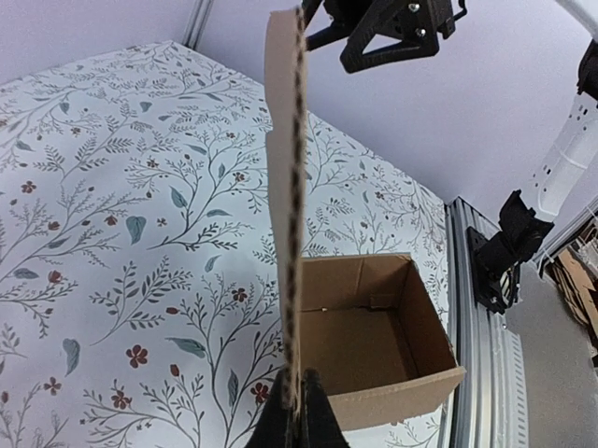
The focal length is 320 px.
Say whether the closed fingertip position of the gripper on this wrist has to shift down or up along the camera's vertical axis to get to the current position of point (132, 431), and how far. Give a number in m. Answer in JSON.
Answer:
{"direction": "down", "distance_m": 0.087}

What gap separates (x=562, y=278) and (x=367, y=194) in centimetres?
65.2

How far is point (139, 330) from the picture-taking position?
21.0 cm

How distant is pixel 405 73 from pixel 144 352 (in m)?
0.62

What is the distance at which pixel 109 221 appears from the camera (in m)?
0.26

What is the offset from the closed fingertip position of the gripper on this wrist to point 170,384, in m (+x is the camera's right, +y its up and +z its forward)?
(-0.090, -0.065, 0.101)

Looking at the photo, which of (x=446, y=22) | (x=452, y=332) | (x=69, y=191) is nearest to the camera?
(x=446, y=22)

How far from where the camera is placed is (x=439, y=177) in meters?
0.66

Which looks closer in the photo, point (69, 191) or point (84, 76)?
point (69, 191)

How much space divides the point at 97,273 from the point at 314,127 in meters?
0.46

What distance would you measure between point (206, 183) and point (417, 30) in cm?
26.5

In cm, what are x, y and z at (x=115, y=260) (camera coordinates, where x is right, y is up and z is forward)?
(-15.2, -3.6, 23.8)

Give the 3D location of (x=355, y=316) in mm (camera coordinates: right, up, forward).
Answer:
(49, -81, 251)

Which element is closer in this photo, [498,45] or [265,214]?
[265,214]

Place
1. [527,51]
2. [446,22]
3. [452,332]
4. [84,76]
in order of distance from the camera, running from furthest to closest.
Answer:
[527,51], [84,76], [452,332], [446,22]

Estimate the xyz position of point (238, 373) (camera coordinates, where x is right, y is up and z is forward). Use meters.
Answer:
(-0.044, -0.119, 0.222)

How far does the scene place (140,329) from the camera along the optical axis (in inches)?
8.31

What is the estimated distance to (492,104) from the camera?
0.53 meters

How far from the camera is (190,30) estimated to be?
2.107ft

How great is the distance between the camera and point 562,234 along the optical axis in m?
0.59

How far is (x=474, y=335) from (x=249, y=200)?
1.131ft

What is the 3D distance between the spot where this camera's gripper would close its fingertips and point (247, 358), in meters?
0.16

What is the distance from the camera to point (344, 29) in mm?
230

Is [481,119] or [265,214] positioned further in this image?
[481,119]

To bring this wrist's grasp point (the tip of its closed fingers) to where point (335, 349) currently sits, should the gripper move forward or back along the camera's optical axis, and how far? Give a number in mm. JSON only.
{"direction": "forward", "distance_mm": 137}

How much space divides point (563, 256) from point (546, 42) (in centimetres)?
69.4

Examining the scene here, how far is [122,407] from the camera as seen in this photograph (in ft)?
0.54
